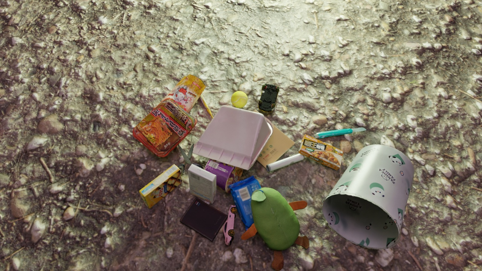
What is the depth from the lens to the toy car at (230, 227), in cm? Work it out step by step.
Edges: (231, 205), (227, 245)
Actual span across the line of sight ≈ 12.5 cm
Span in the image = √((231 − 227)² + (245 − 205)²) = 40 px
Focal length ≈ 350 px
Distance from the camera = focal length × actual span / span in the image = 350 × 12.5 / 40 = 109.4 cm
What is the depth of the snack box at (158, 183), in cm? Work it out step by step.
Edges: (143, 200), (181, 169)
Actual span across the line of sight ≈ 15.7 cm
Span in the image = √((181 − 143)² + (200 − 169)²) = 49 px
Distance from the camera = focal length × actual span / span in the image = 350 × 15.7 / 49 = 112.1 cm
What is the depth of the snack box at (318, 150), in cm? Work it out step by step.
Edges: (301, 144), (341, 161)
Actual span across the line of sight ≈ 15.7 cm
Span in the image = √((341 − 301)² + (161 − 144)²) = 43 px
Distance from the camera = focal length × actual span / span in the image = 350 × 15.7 / 43 = 127.8 cm
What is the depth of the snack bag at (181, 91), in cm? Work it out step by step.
Edges: (162, 100), (205, 86)
Actual span across the line of sight ≈ 17.7 cm
Span in the image = √((205 − 162)² + (100 − 86)²) = 45 px
Distance from the camera = focal length × actual span / span in the image = 350 × 17.7 / 45 = 137.7 cm
